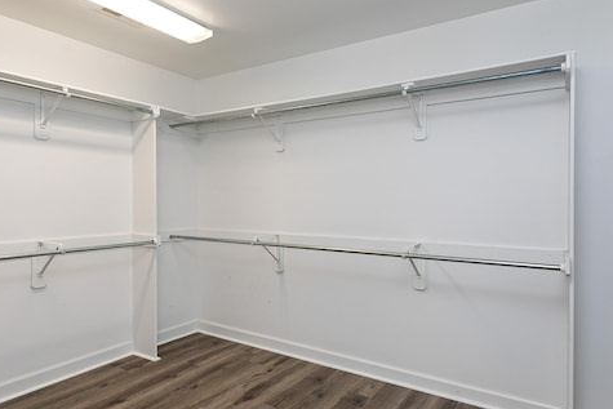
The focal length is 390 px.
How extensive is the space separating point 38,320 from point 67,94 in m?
1.58

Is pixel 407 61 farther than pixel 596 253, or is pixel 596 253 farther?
pixel 407 61

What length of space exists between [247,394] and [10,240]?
1879mm

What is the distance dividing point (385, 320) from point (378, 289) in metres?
0.23

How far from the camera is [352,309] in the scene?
2919 millimetres

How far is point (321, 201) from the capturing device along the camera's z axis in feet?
10.1

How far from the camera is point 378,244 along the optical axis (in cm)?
278

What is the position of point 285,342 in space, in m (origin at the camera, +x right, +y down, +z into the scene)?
(-0.16, 1.17, 3.26)

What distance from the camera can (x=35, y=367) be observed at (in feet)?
9.19

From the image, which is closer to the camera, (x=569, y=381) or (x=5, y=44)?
(x=569, y=381)

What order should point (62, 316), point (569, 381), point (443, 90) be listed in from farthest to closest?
point (62, 316)
point (443, 90)
point (569, 381)

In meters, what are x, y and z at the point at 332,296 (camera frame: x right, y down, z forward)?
(0.21, 0.73, 3.03)

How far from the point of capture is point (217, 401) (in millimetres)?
2515

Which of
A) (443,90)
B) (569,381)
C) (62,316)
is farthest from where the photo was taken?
(62,316)

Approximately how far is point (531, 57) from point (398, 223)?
1.31 meters

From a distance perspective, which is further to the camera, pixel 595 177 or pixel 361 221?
pixel 361 221

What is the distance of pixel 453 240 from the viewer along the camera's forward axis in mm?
2473

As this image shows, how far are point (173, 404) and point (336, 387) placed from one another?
106 centimetres

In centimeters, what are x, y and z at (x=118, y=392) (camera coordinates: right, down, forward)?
(-126, 127, 268)

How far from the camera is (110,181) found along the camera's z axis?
328 centimetres

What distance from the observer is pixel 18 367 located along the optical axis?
8.94 feet

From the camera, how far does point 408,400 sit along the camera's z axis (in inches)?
96.6

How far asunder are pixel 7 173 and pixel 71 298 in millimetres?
993
